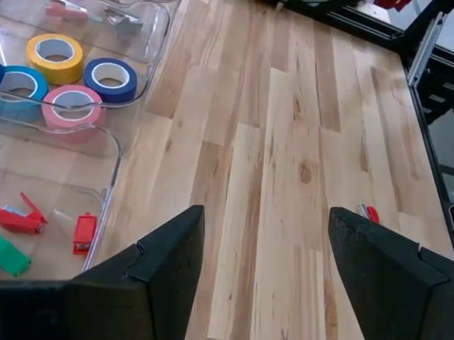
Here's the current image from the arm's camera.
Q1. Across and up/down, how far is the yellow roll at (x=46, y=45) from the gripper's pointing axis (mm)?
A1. left by 252 millimeters and up by 75 millimeters

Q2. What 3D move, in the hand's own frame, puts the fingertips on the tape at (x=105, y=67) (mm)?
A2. left by 184 millimeters, up by 49 millimeters and forward by 311 millimeters

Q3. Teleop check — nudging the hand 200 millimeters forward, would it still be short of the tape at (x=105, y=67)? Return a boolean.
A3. true

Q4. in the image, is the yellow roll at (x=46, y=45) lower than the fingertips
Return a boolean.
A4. false

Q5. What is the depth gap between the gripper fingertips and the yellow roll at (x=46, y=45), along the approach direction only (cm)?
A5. 30.8 centimeters

